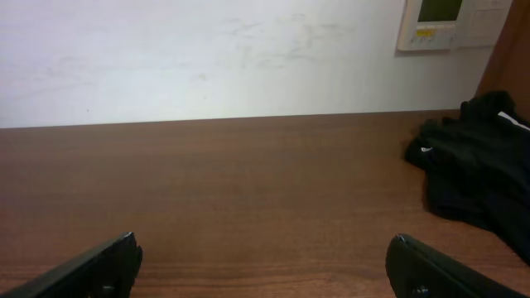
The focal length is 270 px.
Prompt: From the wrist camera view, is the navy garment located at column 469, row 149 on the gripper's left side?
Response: No

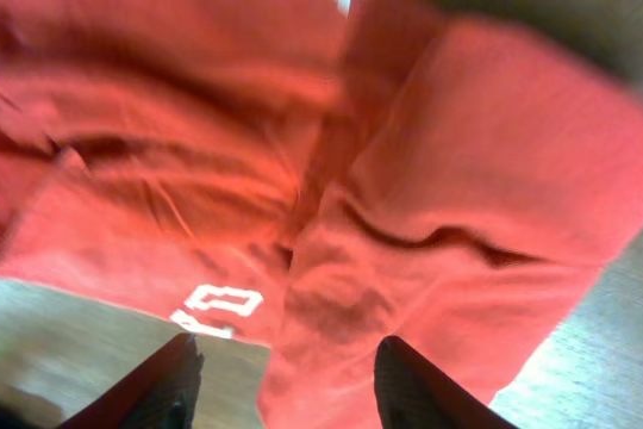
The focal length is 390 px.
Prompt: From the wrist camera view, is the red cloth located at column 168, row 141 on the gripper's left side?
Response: Yes

